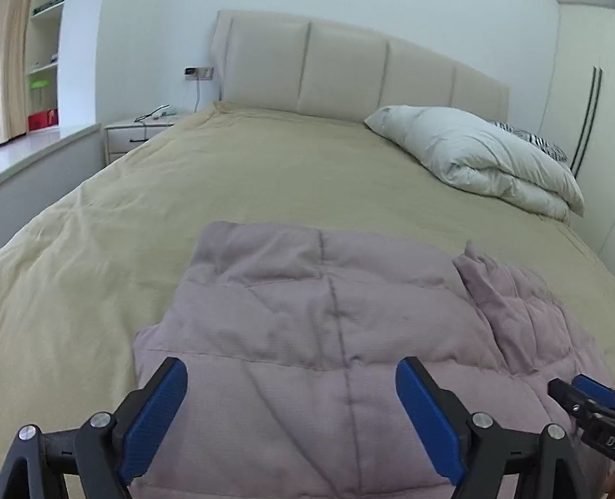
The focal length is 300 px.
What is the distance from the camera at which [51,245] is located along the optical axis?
0.30 metres

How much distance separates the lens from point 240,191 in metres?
0.54

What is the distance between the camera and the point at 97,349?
0.624 ft

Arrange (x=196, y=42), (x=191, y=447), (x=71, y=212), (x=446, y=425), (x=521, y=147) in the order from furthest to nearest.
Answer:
1. (x=196, y=42)
2. (x=521, y=147)
3. (x=71, y=212)
4. (x=191, y=447)
5. (x=446, y=425)

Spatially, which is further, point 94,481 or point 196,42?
point 196,42

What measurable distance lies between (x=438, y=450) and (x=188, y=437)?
117 mm

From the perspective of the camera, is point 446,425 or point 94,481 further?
point 446,425

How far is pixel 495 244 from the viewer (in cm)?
59.8

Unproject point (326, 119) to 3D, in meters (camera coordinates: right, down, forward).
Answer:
(0.111, -0.728, 1.529)

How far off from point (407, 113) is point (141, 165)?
109.3 cm

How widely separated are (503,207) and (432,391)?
3.387 feet

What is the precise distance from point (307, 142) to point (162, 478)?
39.79 inches

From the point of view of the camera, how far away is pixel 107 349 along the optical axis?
0.633ft

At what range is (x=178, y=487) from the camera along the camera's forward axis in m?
0.10

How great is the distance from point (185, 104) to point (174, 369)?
1960 millimetres

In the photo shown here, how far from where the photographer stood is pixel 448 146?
873 millimetres

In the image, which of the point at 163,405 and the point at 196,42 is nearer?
the point at 163,405

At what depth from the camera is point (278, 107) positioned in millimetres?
1546

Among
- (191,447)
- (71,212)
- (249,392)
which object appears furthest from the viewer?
(71,212)

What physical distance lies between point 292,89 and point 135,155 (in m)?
1.12

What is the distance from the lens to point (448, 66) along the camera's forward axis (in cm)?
139.0

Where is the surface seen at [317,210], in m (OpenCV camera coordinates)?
(0.018, -0.069, 0.527)

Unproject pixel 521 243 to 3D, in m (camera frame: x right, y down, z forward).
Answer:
(0.580, -0.032, 0.642)
